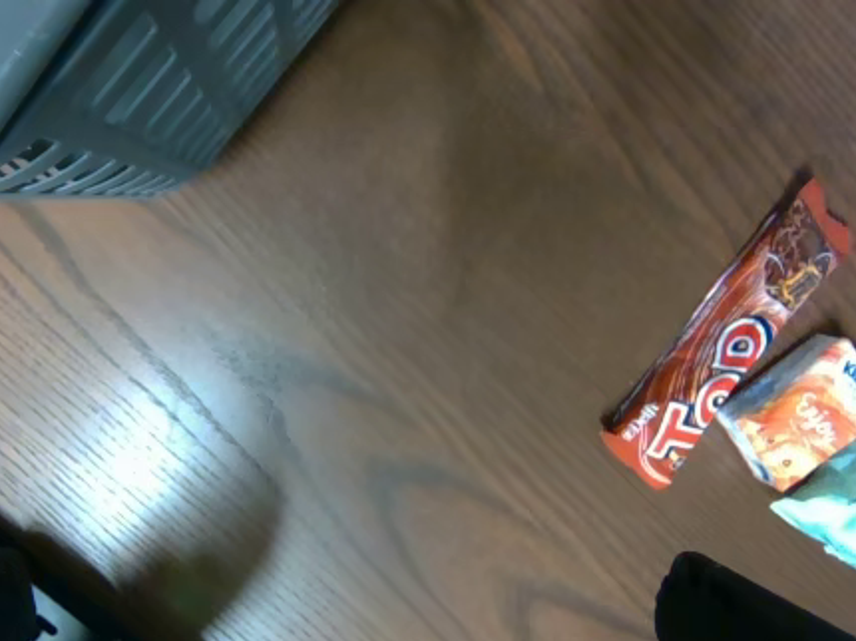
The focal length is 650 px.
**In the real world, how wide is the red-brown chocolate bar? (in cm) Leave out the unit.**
4.1

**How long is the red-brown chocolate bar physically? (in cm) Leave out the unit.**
17.1

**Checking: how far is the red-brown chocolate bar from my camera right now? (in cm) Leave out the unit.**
33.6

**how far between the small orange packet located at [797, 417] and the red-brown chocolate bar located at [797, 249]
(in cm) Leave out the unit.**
8.8

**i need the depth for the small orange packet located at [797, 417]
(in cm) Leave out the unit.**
33.4

